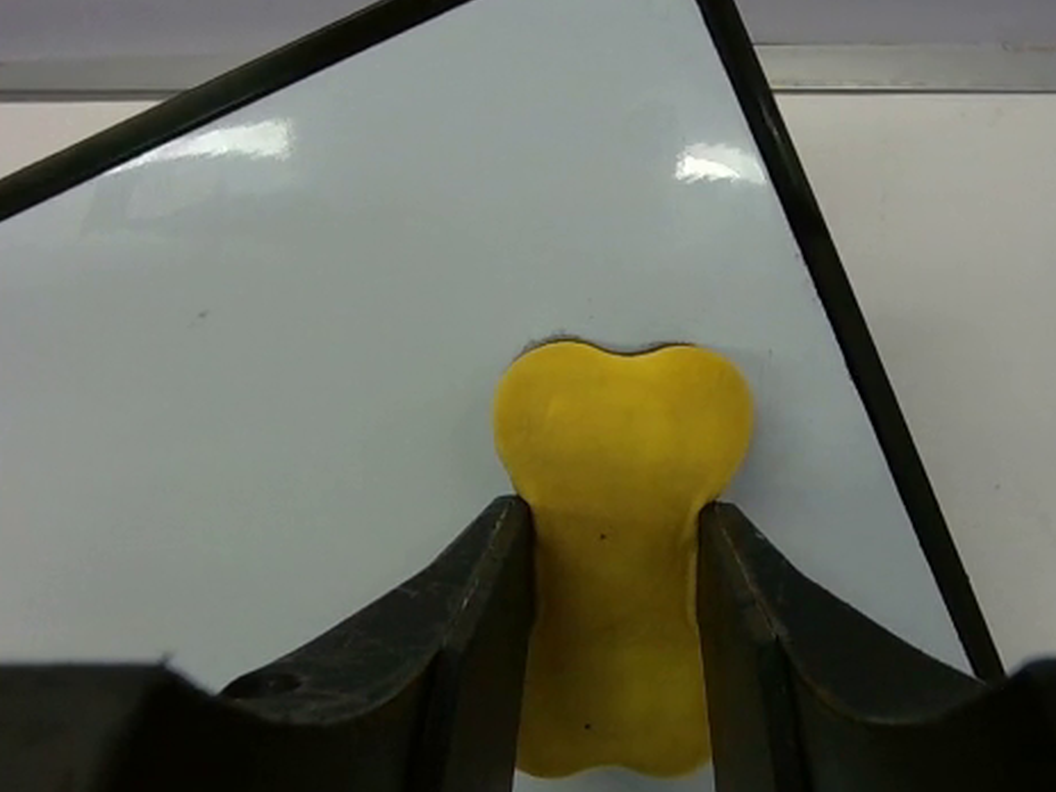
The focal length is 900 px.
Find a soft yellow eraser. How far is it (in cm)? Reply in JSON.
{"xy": [617, 442], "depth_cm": 13.6}
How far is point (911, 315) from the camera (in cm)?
26.4
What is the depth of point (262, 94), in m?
0.138
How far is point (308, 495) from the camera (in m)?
0.148
